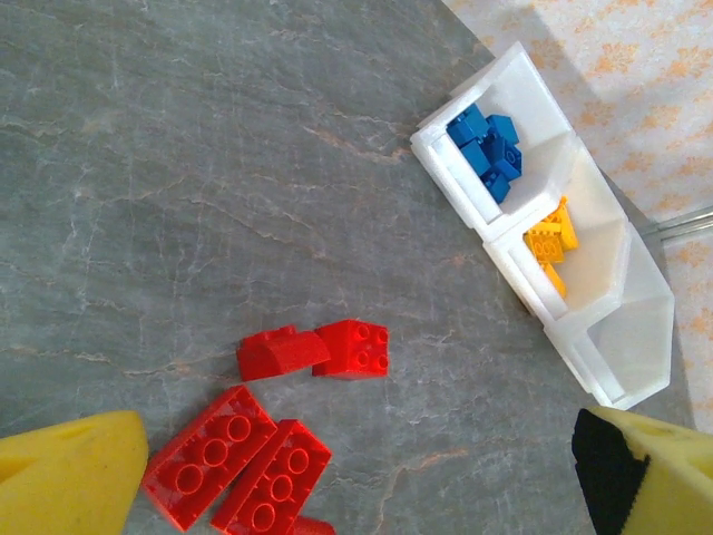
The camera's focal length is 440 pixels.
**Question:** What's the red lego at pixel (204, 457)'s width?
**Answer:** Best guess: 1.3 in.

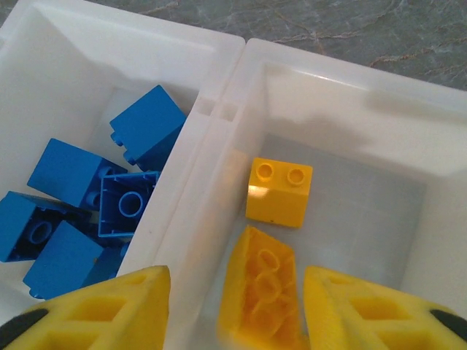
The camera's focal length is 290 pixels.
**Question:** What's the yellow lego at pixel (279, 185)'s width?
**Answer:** Best guess: 1.2 in.

